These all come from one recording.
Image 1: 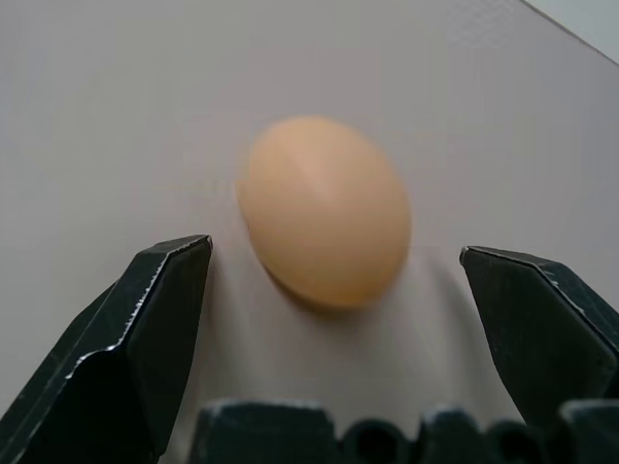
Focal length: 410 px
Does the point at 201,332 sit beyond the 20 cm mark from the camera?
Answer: No
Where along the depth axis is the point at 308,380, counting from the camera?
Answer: 10.0 cm
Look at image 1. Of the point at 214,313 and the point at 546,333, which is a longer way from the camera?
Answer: The point at 214,313
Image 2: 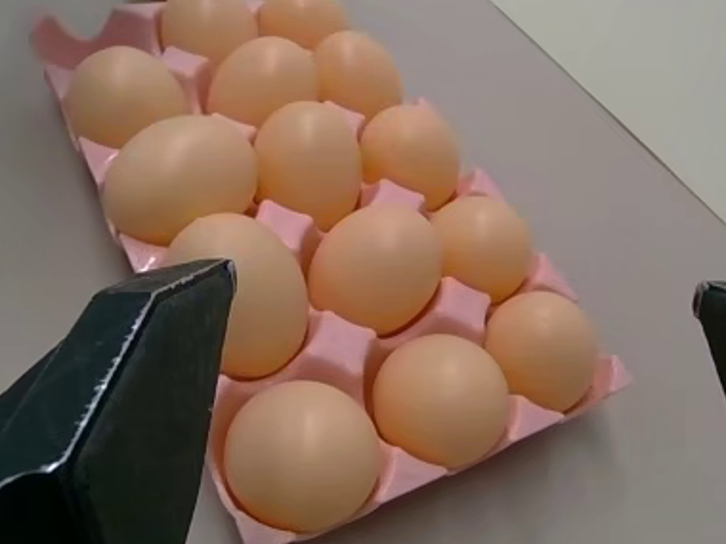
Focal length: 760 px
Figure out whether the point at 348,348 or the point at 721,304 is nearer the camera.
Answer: The point at 721,304
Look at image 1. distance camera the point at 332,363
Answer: 10.2 cm
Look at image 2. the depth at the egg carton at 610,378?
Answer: 25.9 cm
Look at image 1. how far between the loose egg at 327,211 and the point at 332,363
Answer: 3.8 cm
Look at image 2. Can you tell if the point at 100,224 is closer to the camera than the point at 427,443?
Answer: No
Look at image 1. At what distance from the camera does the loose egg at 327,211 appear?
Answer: 9.9 cm
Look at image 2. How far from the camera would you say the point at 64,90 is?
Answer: 29.5 cm
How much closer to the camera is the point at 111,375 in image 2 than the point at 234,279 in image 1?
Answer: 3.6 cm
